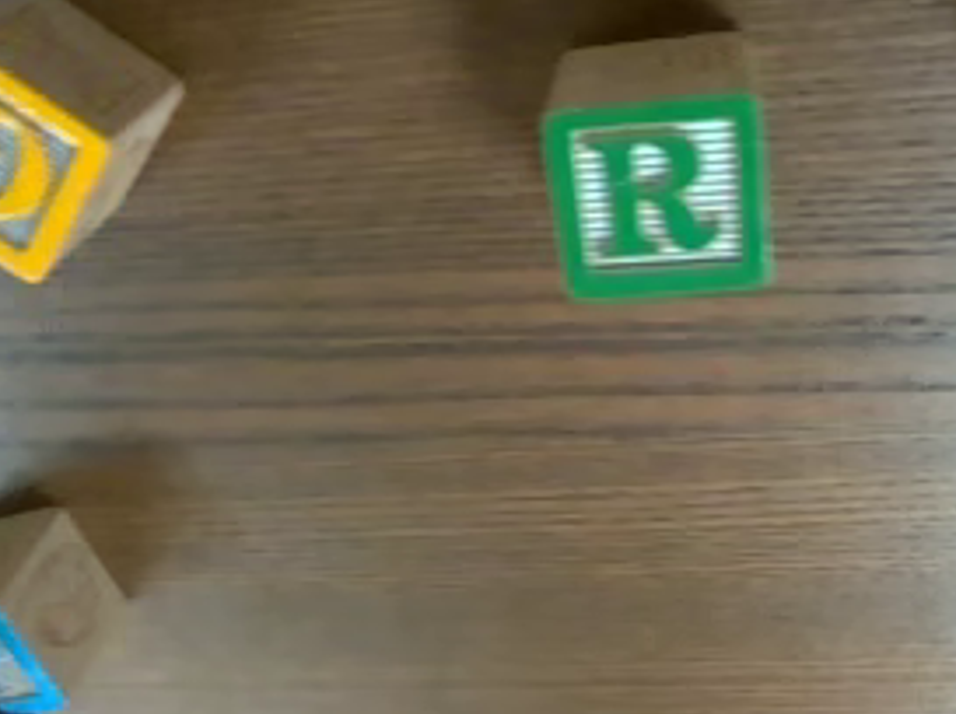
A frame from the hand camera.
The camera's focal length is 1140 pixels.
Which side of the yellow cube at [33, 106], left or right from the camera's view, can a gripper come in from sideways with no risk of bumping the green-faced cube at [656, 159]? Left
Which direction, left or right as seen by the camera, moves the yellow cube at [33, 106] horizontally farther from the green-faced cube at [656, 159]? Left
